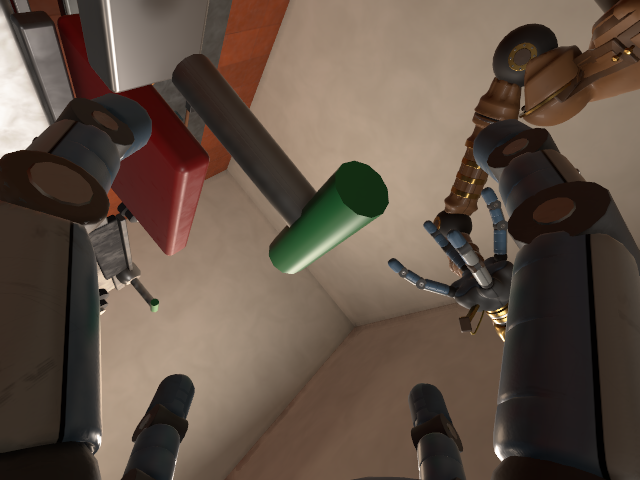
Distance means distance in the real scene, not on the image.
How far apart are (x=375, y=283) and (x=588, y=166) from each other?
8.301ft

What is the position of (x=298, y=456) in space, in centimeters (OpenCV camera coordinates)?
(-19.8, 199.6, 296.0)

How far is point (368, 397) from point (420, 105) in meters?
2.592

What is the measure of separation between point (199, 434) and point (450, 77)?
4.327 m

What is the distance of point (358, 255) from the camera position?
4.049m

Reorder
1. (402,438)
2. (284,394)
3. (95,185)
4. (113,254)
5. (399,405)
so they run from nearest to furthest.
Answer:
1. (95,185)
2. (113,254)
3. (402,438)
4. (399,405)
5. (284,394)

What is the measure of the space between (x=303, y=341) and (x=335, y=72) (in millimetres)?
3450

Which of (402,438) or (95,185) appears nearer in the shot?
(95,185)

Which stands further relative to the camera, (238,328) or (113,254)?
(238,328)

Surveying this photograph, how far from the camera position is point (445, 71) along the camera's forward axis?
2285 mm

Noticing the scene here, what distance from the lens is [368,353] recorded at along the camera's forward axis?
3839 millimetres

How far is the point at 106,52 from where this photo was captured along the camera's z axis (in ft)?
1.074

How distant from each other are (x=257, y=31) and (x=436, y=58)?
1585mm

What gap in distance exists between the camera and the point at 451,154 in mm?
2577

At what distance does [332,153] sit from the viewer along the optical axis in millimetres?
3411

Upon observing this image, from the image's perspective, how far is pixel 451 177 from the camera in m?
2.682

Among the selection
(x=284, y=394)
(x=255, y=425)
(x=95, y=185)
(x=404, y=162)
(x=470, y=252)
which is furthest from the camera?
(x=284, y=394)

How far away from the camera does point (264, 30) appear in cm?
288.5

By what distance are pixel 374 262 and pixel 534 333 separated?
12.856 feet

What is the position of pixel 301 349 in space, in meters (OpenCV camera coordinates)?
(-0.263, 1.554, 4.555)

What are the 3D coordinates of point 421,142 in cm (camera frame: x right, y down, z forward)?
(85.0, -81.7, 269.0)

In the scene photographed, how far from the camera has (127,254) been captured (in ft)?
4.324

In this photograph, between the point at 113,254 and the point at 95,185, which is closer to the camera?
the point at 95,185
